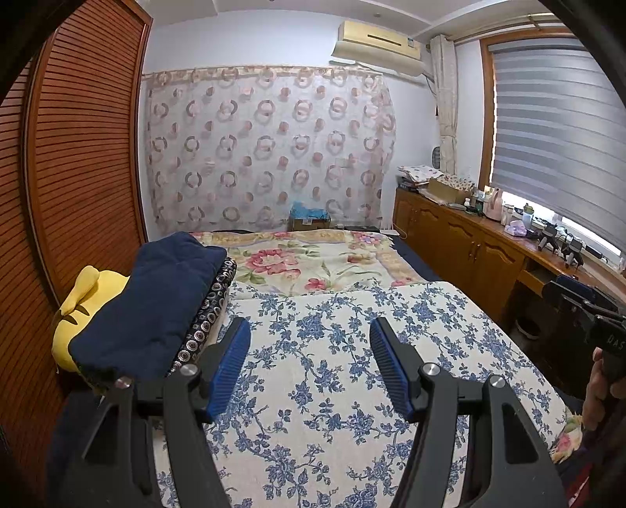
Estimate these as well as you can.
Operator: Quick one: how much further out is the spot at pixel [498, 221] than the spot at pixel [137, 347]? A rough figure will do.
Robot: 1.1 m.
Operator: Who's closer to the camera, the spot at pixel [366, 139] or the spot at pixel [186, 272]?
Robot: The spot at pixel [186, 272].
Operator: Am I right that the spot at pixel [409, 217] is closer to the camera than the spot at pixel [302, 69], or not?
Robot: No.
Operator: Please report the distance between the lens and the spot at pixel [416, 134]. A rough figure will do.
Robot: 2.0 m.
